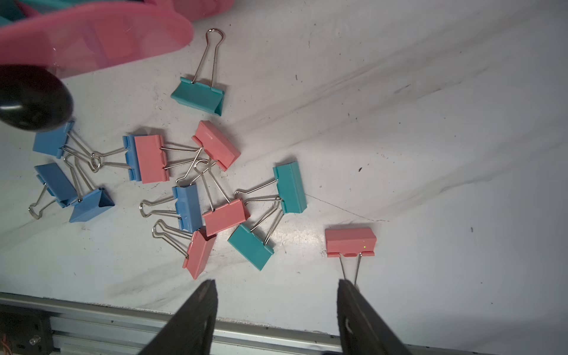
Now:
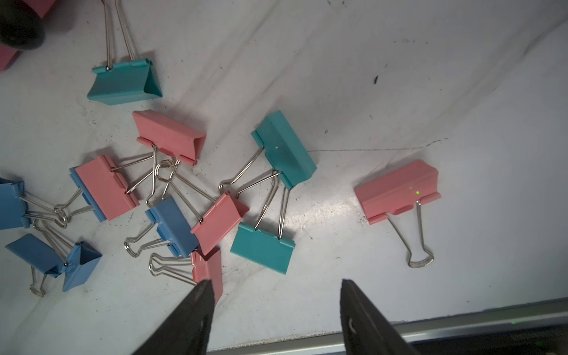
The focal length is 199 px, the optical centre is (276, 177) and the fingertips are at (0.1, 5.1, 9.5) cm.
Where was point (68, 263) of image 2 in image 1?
[82, 200]
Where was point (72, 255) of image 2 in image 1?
[90, 196]
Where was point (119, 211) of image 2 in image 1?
[153, 179]
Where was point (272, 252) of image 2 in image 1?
[256, 252]
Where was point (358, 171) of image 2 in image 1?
[331, 219]
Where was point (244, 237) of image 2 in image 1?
[240, 234]
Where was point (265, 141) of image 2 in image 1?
[280, 176]
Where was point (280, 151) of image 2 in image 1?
[287, 187]
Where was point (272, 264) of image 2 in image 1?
[253, 260]
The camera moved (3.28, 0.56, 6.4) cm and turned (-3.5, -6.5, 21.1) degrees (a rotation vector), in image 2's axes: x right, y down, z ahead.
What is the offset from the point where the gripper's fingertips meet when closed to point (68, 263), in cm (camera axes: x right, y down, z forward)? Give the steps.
In image 1: (82, 200)
Lens distortion: small
With the camera's turn undone = (82, 200) rotated by (3.5, 6.5, -21.1) degrees = (140, 244)
Parallax in x = 140 - 68 = 72 px
Pixels from centre = 140 - 276 = -136 px
Depth = (focal length · move right - pixels from centre · move ahead) / parallax = (199 · 3.28 - (-136) · 6.4) / 72 = (652.72 - (-870.4)) / 72 = 1523.12 / 72 = 21.2 cm
Right of the camera ≈ -22.3 cm
Down from the camera ≈ 8.5 cm
From the fingertips = (right, down, depth) - fingertips = (-22.3, 8.5, 21.2) - (0.1, 5.1, 9.5) = (-22.4, 3.4, 11.7) cm
Is that point where the fingertips would close? no
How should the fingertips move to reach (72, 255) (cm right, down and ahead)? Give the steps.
In image 1: (90, 196)
Lens distortion: small
With the camera's turn undone = (90, 196) rotated by (3.5, 6.5, -21.1) degrees = (145, 238)
Parallax in x = 145 - 72 = 73 px
Pixels from centre = 145 - 276 = -131 px
Depth = (focal length · move right - pixels from centre · move ahead) / parallax = (199 · 3.28 - (-131) · 6.4) / 73 = (652.72 - (-838.4)) / 73 = 1491.12 / 73 = 20.4 cm
Right of the camera ≈ -21.0 cm
Down from the camera ≈ 7.5 cm
From the fingertips = (right, down, depth) - fingertips = (-21.0, 7.5, 20.4) - (0.1, 5.1, 9.5) = (-21.1, 2.4, 10.9) cm
Is that point where the fingertips would close? no
